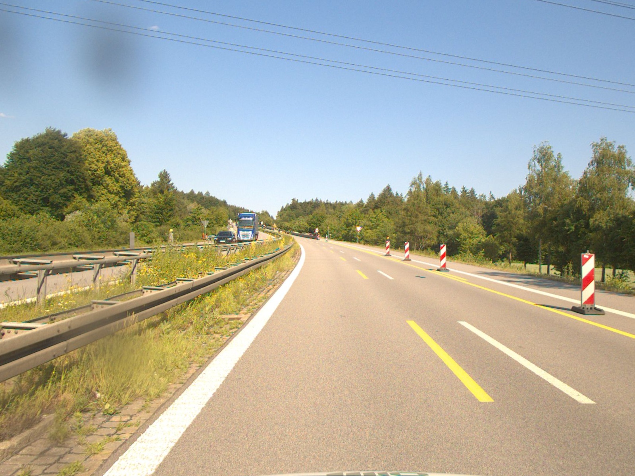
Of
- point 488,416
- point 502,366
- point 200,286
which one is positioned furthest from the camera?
point 200,286

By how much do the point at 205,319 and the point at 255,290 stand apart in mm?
6983

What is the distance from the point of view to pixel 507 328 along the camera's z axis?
1099cm

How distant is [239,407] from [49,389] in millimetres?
1622

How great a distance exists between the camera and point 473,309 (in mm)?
13901

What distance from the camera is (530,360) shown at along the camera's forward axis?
8075 millimetres

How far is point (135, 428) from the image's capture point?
526 cm

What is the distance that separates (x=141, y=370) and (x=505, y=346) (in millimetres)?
5246

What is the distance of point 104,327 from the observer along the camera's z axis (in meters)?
6.61

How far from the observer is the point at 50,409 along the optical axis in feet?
17.5

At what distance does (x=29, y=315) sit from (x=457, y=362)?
5.29 m

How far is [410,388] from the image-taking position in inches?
262

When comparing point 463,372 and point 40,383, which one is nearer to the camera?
point 40,383

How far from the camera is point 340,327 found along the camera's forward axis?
11.2 m

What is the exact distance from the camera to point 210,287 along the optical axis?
12172 mm

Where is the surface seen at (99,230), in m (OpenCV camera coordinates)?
(-16.99, -0.55, 50.63)

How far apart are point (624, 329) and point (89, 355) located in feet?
28.8

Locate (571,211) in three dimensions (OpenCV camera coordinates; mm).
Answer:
(28176, -2763, 69968)

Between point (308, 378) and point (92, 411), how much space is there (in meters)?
2.36

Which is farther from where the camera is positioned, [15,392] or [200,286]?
[200,286]

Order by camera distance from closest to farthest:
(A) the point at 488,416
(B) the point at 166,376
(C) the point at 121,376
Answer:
(A) the point at 488,416
(C) the point at 121,376
(B) the point at 166,376

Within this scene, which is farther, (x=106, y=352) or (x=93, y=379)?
(x=106, y=352)

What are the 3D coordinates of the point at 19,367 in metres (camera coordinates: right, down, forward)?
(-2.20, 0.91, 4.83)
